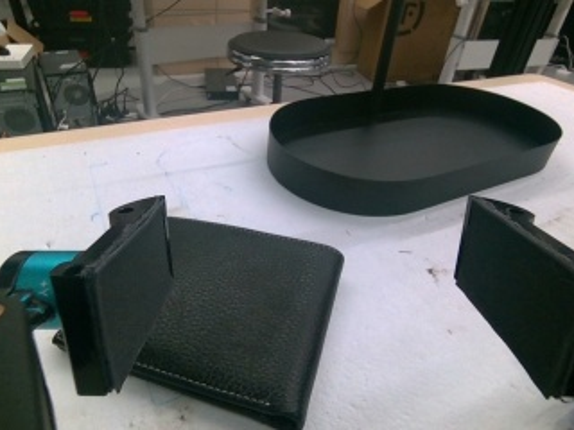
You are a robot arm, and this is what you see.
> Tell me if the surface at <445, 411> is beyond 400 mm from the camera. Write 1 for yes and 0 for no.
0
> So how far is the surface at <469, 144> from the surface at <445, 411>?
Best guess: 298 mm.
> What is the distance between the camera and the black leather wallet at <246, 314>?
That's 183 mm.
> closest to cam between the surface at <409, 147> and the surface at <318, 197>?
The nearer one is the surface at <318, 197>.
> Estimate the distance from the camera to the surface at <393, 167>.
The camera is 337 mm from the surface at <393, 167>.
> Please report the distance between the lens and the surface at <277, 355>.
Somewhere near 166 mm.
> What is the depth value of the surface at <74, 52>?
Close to 1509 mm.
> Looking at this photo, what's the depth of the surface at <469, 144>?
It's about 394 mm away.
